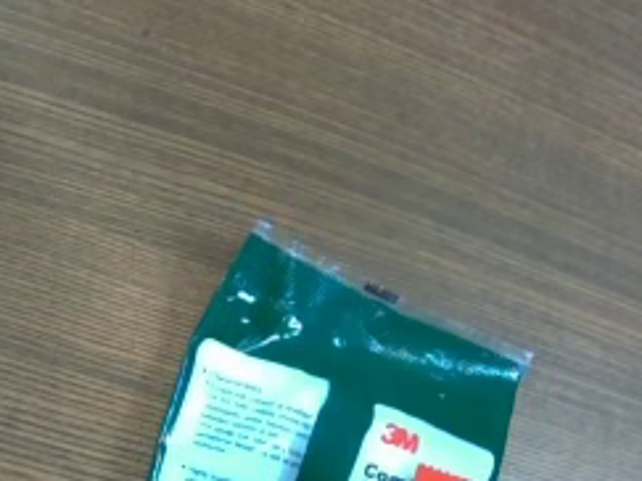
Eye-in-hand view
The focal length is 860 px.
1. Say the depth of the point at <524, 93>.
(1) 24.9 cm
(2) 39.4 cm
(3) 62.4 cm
(2) 39.4 cm
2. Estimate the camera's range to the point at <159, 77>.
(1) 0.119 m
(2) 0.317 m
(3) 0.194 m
(2) 0.317 m
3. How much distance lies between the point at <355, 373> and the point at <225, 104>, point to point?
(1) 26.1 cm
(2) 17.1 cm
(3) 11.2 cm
(3) 11.2 cm
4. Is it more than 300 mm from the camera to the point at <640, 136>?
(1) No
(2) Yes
(2) Yes
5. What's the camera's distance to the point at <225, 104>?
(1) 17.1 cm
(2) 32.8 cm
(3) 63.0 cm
(2) 32.8 cm
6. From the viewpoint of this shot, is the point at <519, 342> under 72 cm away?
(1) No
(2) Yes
(2) Yes
